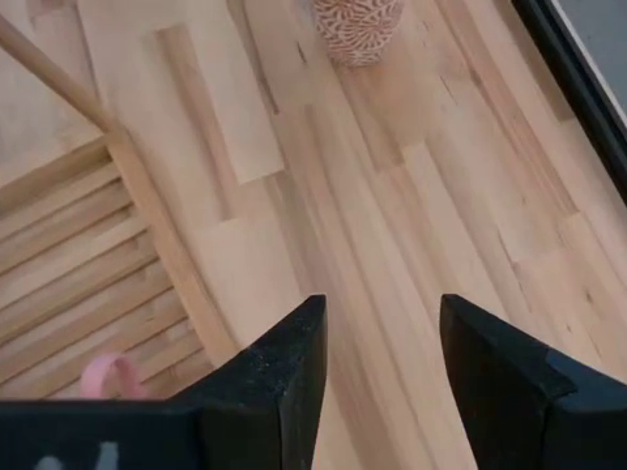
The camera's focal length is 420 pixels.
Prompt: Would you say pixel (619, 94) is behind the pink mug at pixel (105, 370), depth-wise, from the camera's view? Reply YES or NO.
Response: YES.

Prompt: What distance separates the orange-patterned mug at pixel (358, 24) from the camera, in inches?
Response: About 12.6 in.

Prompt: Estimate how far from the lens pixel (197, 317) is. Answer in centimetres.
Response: About 32.4 cm.

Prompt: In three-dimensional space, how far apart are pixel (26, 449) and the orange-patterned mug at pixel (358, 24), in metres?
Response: About 0.340 m.

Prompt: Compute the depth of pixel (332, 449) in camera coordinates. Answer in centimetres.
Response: About 30.8 cm.

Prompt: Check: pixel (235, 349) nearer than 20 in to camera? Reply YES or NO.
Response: YES.

